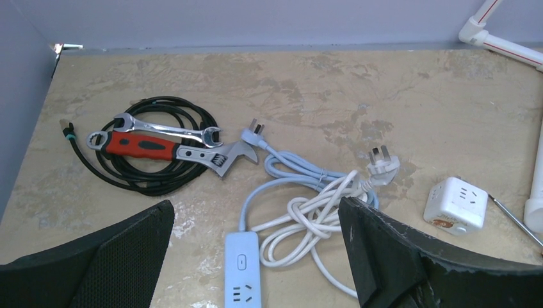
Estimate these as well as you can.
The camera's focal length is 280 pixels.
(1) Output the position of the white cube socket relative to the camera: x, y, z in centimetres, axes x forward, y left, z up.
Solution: (36.2, -23.9, -7.1)
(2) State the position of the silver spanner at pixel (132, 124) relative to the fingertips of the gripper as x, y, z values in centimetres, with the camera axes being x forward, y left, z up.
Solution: (27.5, 21.3, 7.3)
